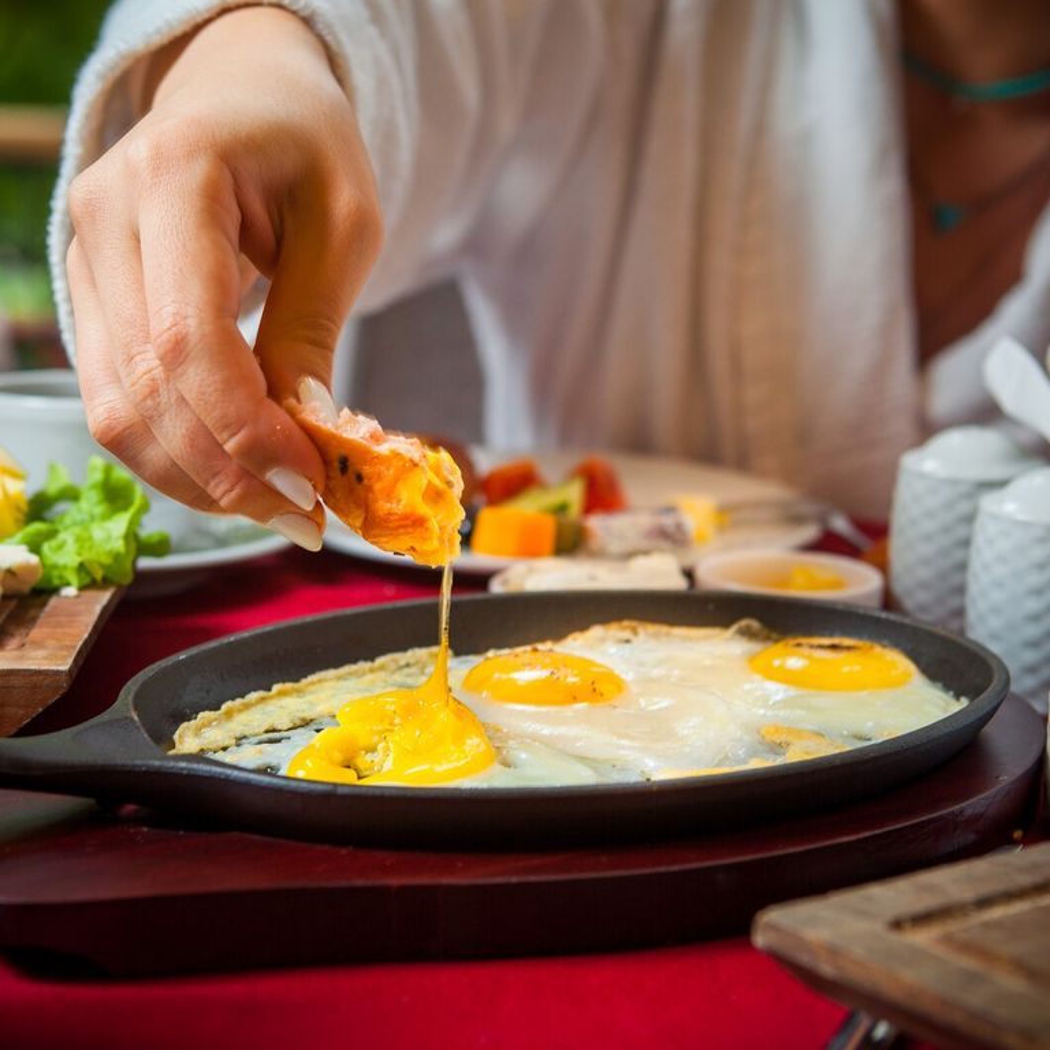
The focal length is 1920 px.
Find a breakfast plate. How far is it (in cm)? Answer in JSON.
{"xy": [640, 495], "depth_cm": 93.5}
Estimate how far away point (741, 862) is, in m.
0.48
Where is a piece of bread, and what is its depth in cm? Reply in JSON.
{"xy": [387, 484], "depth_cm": 55.3}
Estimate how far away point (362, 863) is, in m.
0.48
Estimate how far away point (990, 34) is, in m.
1.00
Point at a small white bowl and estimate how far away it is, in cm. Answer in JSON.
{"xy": [779, 568], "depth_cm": 75.7}
